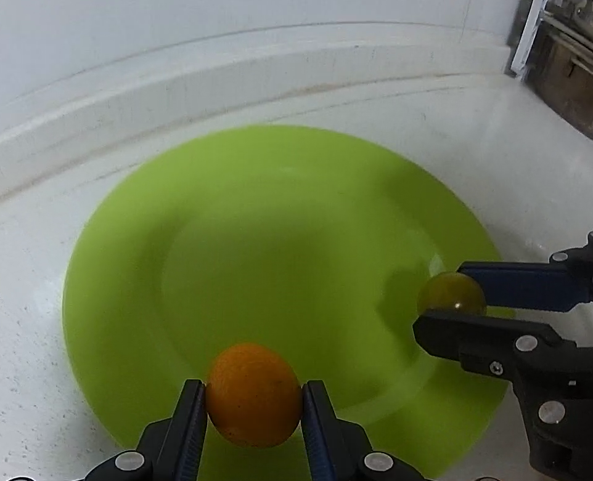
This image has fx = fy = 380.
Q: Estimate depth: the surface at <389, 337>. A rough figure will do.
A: The camera is 17 cm from the surface at <389, 337>.
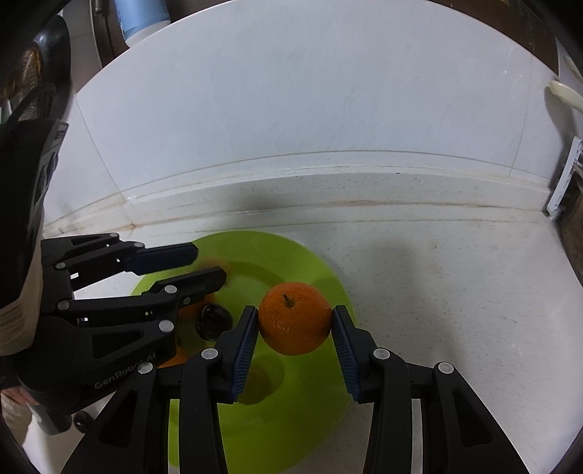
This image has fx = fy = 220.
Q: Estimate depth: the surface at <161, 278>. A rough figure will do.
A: The camera is 20 cm from the surface at <161, 278>.
